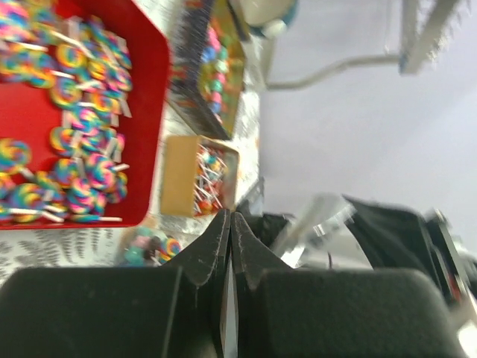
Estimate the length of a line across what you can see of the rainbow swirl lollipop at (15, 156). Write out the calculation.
Actual size ≈ 2.3 cm
Opposite edges: (15, 140), (15, 173)
Apparent size = 173 − 140 = 33 px
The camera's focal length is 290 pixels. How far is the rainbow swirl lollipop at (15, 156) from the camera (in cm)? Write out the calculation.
Depth = focal length × actual size ÷ apparent size = 290 × 2.3 ÷ 33 = 20.2 cm
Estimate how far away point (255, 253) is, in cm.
8.9
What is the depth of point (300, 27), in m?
0.826
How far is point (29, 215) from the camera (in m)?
0.201
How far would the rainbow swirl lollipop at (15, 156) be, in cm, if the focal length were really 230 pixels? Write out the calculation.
Depth = focal length × actual size ÷ apparent size = 230 × 2.3 ÷ 33 = 16.0 cm
